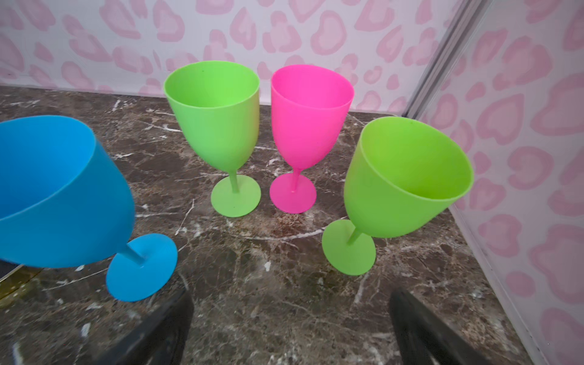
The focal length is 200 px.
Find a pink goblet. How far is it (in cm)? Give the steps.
Position in the image: (313, 94)
Edges: (311, 207), (313, 65)
Apparent size = √((313 - 311)² + (207 - 65)²) = 142 px
Actual size ≈ 18.1 cm
Depth = focal length · actual size / apparent size = 200 · 18.1 / 142 = 25.5 cm
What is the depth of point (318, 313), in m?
0.232
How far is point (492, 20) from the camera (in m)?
0.353
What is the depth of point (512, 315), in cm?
25.0
